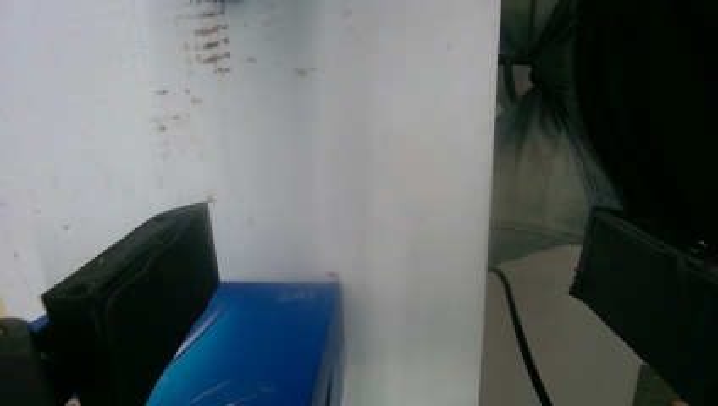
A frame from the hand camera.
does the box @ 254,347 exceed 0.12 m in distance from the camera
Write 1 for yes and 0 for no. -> 1
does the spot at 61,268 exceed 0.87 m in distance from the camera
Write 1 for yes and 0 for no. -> 0
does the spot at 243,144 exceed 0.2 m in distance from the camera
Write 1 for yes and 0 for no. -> 1
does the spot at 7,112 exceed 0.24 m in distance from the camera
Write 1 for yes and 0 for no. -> 1
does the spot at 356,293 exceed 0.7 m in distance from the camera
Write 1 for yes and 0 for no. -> 0
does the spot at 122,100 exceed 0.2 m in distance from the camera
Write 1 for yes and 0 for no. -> 1
